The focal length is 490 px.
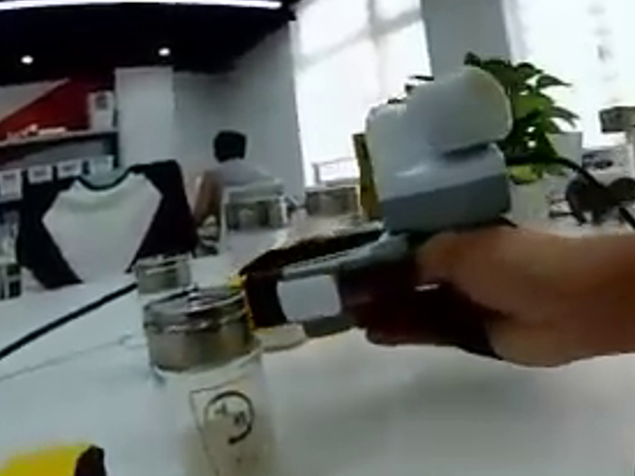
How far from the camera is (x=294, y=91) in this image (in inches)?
174.43

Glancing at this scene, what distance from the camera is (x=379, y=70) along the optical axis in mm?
3493

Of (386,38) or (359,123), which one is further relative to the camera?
(359,123)

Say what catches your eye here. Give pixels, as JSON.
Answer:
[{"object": "clear seasoning bottle", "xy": [225, 403]}]

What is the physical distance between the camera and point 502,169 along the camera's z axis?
0.691 feet

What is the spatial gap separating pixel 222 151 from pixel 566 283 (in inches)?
115.49

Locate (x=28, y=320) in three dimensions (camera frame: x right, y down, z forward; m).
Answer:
(-0.438, 0.120, 0.632)

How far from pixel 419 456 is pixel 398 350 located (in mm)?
149

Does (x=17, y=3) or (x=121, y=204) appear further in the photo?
(x=17, y=3)

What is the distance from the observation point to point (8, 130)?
13.930 feet

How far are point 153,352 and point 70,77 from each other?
5.484 metres

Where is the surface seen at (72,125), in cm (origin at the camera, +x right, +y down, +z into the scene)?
(-261.8, -116.5, 459.0)

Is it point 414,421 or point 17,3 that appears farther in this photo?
point 17,3

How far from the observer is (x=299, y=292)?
0.760 feet

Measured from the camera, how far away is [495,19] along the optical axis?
2508 millimetres

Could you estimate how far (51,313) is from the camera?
25.97 inches

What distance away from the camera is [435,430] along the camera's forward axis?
0.728 ft

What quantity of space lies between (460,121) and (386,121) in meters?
0.037
